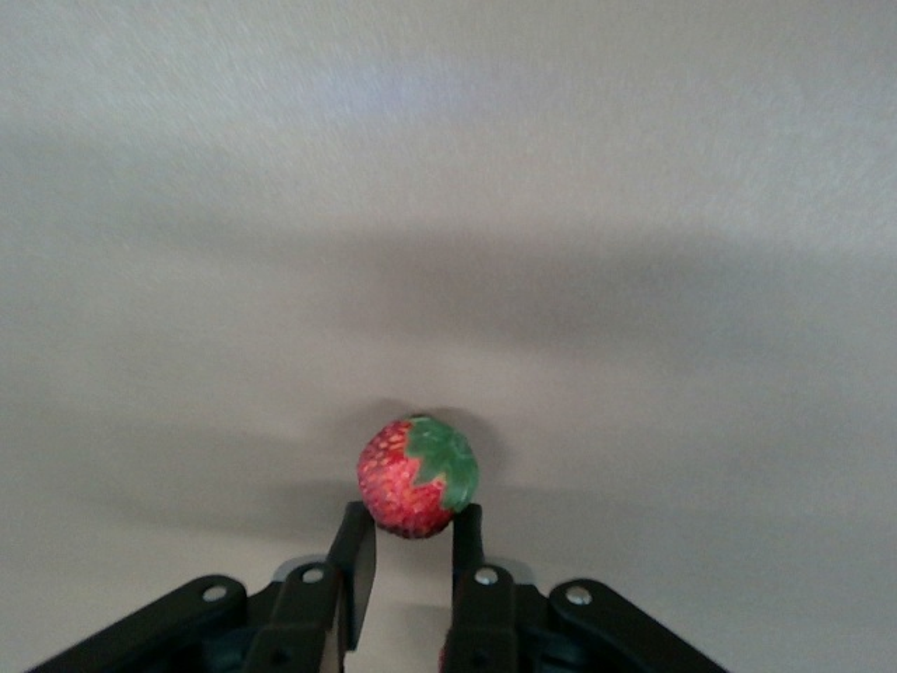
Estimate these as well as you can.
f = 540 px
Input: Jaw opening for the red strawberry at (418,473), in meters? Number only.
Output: 0.033
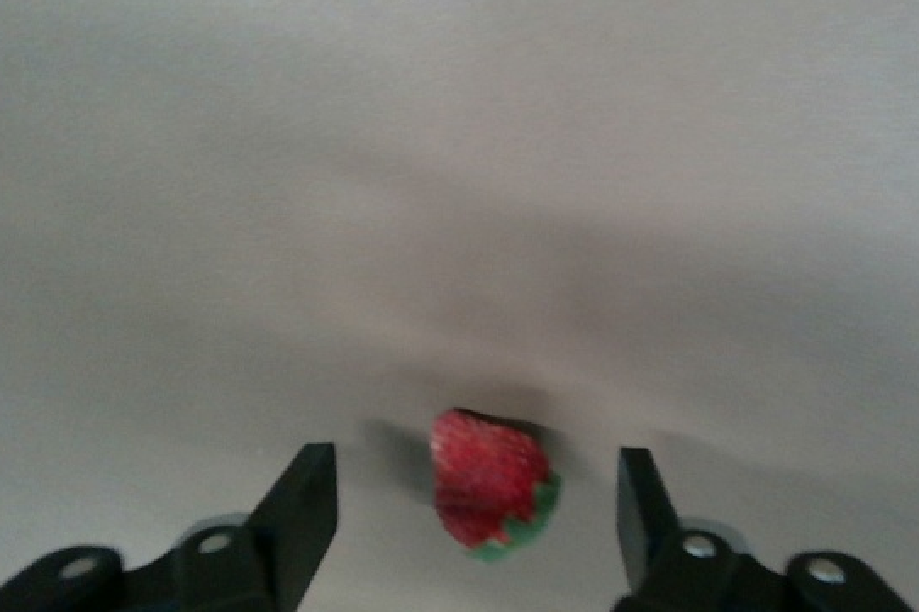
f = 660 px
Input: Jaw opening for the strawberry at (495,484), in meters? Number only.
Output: 0.028
